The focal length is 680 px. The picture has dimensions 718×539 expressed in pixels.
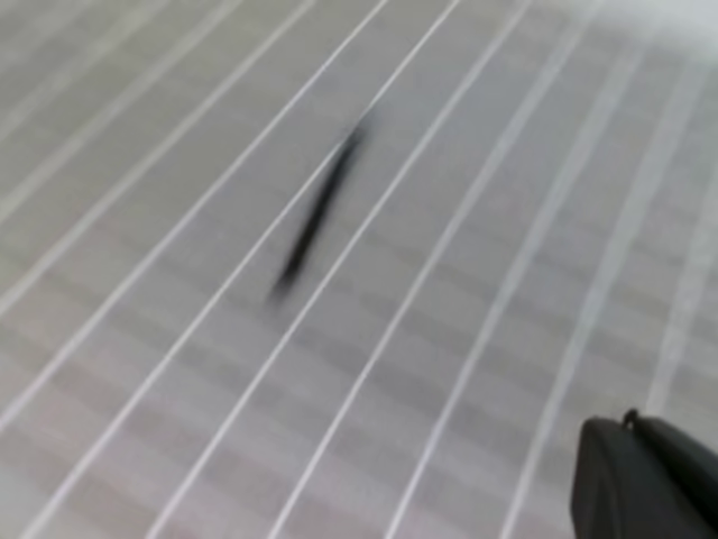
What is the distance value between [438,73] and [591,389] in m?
0.270

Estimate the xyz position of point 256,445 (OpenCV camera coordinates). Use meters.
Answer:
(-0.045, 0.077, 0.338)

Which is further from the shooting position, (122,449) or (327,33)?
(327,33)

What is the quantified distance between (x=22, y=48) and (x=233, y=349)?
10.97 inches

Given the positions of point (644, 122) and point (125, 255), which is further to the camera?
point (644, 122)

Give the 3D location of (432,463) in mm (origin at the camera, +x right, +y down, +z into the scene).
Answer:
(43, 87, 342)

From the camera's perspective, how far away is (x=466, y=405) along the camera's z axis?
0.365 m

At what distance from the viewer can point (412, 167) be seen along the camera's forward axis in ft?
1.519

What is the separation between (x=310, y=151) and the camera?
1.499 feet

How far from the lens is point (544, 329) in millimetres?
402

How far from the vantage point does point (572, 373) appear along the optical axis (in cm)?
38.7

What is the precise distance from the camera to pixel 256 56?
1.656 feet

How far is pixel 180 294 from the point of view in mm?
383

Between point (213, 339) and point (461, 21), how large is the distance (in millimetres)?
358

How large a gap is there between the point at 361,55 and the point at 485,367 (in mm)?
271

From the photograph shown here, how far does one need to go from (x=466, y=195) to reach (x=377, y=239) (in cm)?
7.6

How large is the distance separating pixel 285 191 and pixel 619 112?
27.5 cm

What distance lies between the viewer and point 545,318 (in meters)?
0.408

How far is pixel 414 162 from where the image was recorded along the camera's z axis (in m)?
0.466

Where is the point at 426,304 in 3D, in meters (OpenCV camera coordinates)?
(0.047, 0.009, 0.402)

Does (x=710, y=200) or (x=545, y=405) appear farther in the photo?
(x=710, y=200)
